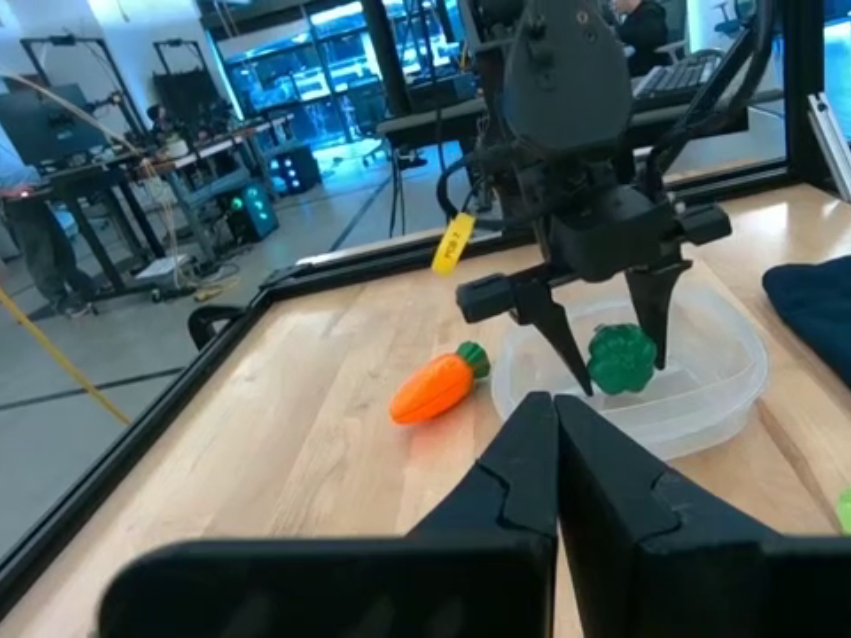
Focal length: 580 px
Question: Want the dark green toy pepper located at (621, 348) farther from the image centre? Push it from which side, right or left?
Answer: Left

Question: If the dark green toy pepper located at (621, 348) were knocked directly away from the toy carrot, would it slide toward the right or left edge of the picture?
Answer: Right

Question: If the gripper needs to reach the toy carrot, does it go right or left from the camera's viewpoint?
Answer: Left

